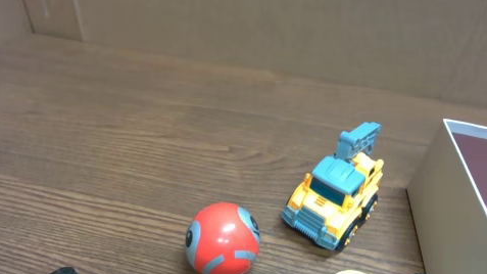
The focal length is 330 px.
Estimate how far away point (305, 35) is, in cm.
55.1
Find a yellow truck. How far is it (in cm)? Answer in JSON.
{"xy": [332, 201], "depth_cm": 28.4}
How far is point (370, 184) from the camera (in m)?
0.305
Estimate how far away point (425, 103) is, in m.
0.562
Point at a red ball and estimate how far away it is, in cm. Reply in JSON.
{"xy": [224, 238], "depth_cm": 23.6}
